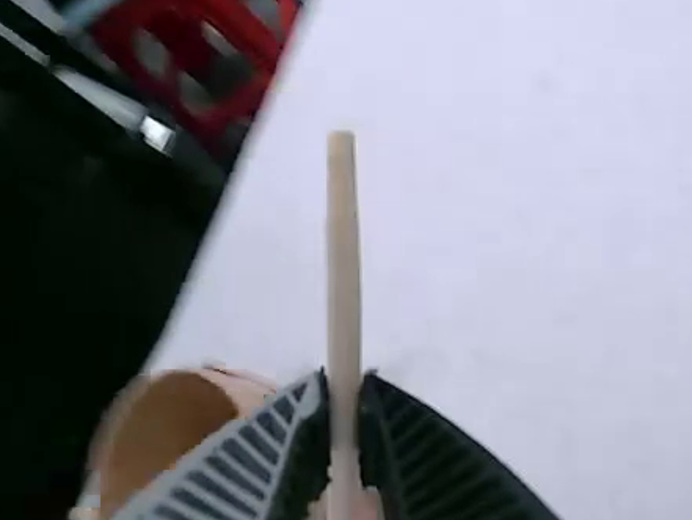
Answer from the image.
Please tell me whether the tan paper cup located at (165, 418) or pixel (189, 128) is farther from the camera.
Pixel (189, 128)
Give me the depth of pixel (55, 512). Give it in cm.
Roughly 82.4 cm
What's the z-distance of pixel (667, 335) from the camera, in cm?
Roughly 33.3 cm
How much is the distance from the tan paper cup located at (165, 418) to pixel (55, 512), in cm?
Roughly 67.1 cm
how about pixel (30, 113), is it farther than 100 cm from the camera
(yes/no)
No
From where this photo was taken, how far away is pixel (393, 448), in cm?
Roughly 11.1 cm
